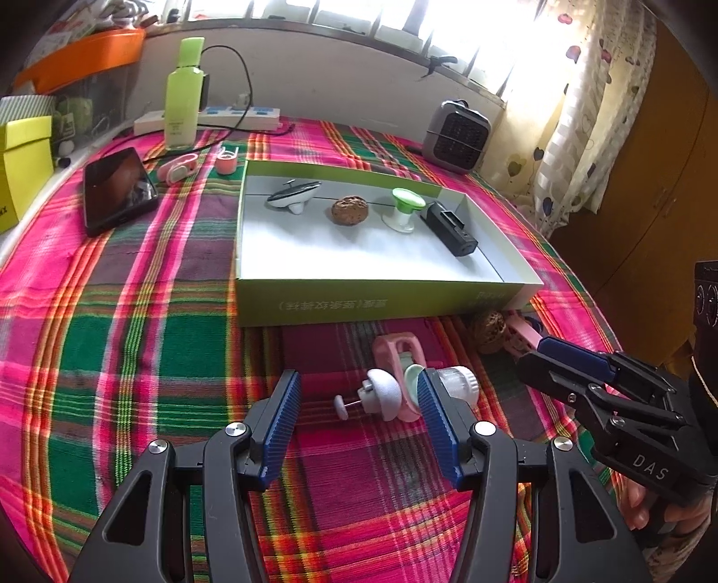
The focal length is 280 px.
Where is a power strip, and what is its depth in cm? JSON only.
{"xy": [260, 118], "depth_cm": 33.5}
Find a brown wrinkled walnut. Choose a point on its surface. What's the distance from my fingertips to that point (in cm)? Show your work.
Where the fingertips would meet: at (358, 377), depth ≈ 13.1 cm
Brown wrinkled walnut: at (350, 211), depth ≈ 20.9 cm
Forward = object depth - fingertip depth = 20.9 - 13.1 = 7.8 cm
Right of the fingertips ≈ -0.7 cm
Down from the fingertips ≈ -10.8 cm
Distance = √(forward² + right² + down²) = √(7.8² + (-0.7)² + (-10.8)²) = 13.3 cm
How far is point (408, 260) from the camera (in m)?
0.22
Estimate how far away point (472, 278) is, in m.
0.23
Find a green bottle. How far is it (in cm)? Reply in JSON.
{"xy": [183, 132], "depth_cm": 24.1}
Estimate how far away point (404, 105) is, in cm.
53.7
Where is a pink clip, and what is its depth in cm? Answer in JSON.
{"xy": [387, 347], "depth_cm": 13.9}
